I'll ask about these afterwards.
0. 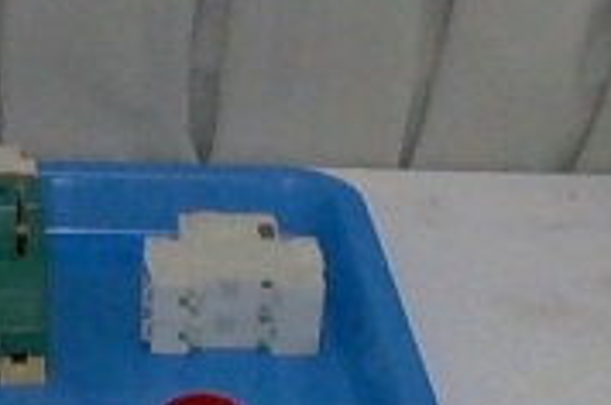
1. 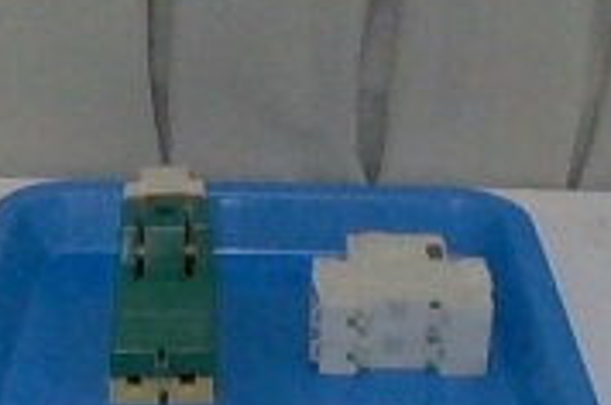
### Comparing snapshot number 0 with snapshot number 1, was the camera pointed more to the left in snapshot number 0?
no

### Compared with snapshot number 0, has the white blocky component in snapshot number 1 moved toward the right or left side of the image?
right

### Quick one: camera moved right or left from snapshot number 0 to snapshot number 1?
left

